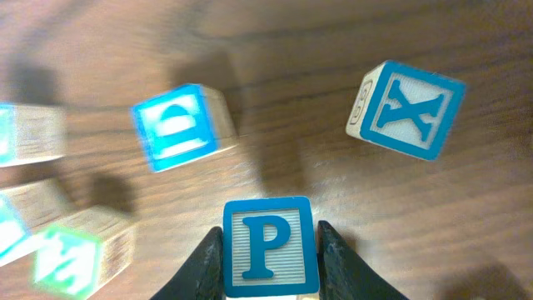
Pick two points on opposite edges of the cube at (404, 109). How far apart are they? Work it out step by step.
Real size ≈ 3.0 cm
Opposite edges: (392, 148), (418, 69)
Size in the image = √((418 - 392)² + (148 - 69)²) = 83 px
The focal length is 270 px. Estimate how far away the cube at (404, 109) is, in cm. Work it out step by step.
Distance from the camera = focal length · real size / size in the image = 270 · 3.0 / 83 = 9.8 cm
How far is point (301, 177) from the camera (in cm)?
13.9
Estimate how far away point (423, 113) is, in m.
0.098
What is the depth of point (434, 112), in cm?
9.8
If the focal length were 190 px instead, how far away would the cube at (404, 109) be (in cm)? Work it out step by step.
Distance from the camera = focal length · real size / size in the image = 190 · 3.0 / 83 = 6.9 cm
